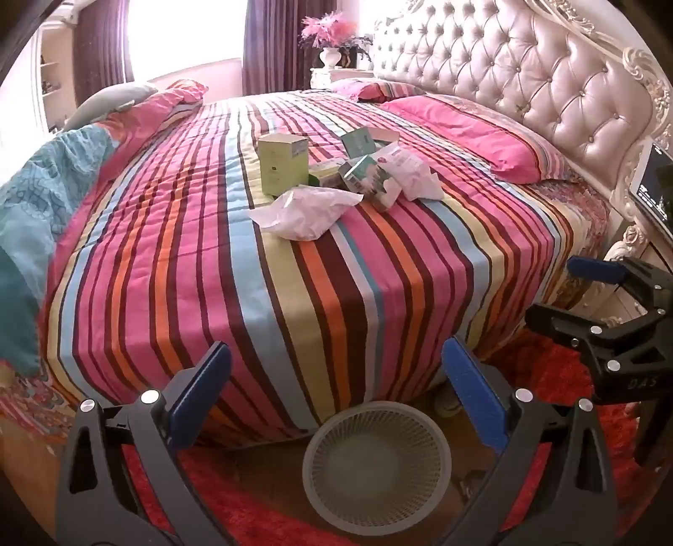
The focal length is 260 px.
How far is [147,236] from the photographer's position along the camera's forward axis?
287mm

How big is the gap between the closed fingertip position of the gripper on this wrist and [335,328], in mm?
122

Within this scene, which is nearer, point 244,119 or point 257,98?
point 244,119

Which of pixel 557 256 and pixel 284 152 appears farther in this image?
pixel 557 256

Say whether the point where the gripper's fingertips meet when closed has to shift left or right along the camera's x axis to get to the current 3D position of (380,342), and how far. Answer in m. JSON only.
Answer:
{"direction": "right", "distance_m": 0.052}

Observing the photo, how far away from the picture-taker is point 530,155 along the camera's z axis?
0.466 m

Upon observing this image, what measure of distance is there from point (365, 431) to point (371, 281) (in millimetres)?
437

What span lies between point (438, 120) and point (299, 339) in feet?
2.772

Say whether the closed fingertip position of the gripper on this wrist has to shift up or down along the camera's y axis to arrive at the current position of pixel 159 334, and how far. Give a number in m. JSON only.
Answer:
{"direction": "down", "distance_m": 0.026}

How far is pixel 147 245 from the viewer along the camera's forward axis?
0.275 meters

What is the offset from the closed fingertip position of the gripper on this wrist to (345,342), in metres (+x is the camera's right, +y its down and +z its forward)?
(0.010, 0.038, 0.136)

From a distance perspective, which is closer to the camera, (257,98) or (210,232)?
(210,232)

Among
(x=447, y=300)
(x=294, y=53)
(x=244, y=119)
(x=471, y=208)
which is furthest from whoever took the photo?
(x=294, y=53)

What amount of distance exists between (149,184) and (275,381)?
0.449 meters

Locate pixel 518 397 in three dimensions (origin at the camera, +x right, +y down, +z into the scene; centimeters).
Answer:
(5.9, 4.0, 6.1)

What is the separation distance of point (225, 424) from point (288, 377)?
138 mm

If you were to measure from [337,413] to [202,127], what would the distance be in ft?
2.983

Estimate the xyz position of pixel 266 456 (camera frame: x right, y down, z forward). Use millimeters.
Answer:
(-171, 453, 504)

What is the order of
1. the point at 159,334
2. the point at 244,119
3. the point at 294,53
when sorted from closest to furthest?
the point at 159,334 < the point at 244,119 < the point at 294,53

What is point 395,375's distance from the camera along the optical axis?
35.2 cm

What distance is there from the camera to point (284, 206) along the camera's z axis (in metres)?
0.275

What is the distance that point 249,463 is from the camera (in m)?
0.485

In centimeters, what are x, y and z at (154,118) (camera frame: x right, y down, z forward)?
(-61.6, -52.7, 59.5)

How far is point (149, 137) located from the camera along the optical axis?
56.8cm

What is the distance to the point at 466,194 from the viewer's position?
0.401 metres

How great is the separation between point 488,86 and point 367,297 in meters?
1.099

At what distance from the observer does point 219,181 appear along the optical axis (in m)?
0.390
